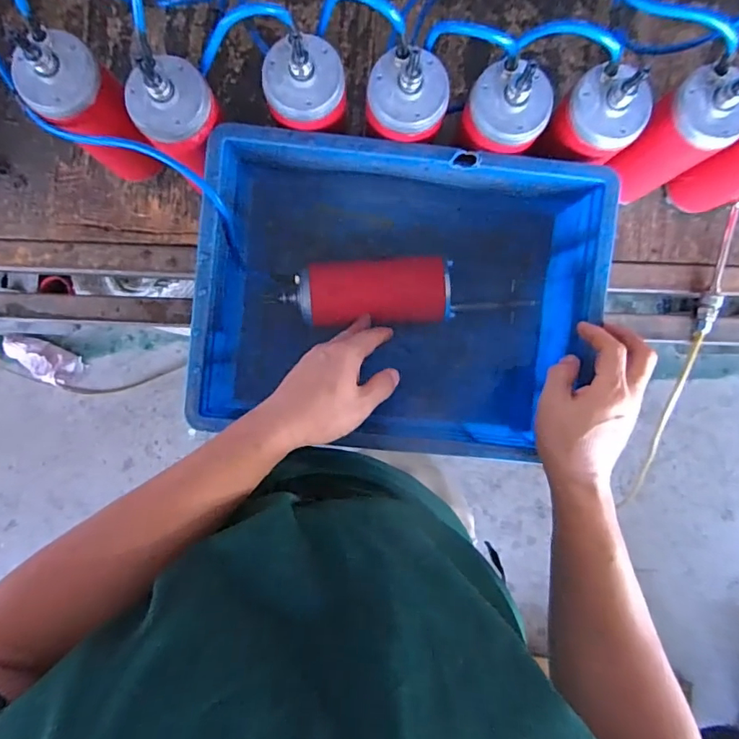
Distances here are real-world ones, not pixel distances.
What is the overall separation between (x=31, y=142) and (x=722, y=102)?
747mm

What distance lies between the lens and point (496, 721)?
0.212 meters

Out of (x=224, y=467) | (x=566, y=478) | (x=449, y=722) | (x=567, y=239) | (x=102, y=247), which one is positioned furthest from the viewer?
(x=102, y=247)

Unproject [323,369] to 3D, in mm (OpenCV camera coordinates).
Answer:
(-40, 0, 413)

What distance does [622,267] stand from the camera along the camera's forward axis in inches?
24.17

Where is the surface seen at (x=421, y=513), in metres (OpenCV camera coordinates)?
(0.050, 0.138, 0.452)

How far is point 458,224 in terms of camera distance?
1.725 feet

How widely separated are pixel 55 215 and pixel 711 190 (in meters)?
0.815

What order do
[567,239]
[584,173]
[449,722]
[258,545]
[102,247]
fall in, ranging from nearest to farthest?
[449,722], [258,545], [584,173], [567,239], [102,247]

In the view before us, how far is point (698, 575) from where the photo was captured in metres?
1.397

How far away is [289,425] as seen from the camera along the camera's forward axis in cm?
38.4

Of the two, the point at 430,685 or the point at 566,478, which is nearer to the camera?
the point at 430,685

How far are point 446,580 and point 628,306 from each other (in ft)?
4.311

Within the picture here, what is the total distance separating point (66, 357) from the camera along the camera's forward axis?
4.384 feet

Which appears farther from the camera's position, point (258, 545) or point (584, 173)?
point (584, 173)

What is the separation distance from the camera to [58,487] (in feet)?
4.562

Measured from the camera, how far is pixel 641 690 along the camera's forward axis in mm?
356

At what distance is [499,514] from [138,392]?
111.0 cm

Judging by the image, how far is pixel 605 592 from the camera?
15.09 inches

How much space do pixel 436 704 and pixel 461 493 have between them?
122.0 cm

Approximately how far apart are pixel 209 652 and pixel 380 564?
119mm

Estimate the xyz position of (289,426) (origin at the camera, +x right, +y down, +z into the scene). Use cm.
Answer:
(-6.5, 4.7, 38.4)

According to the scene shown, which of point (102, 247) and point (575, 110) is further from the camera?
point (102, 247)
